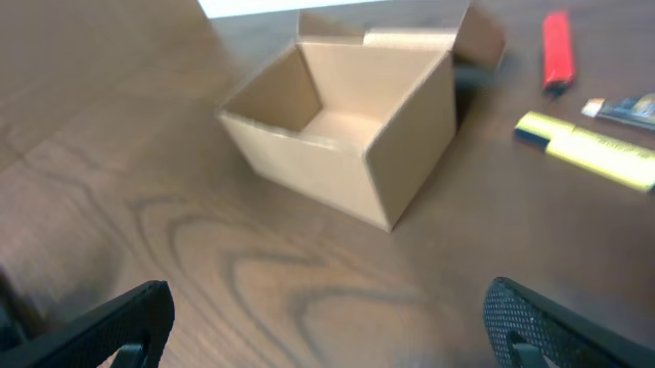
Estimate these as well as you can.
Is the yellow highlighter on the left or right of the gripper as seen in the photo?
Should be right.

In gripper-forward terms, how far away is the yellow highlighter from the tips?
Still 16.8 cm.

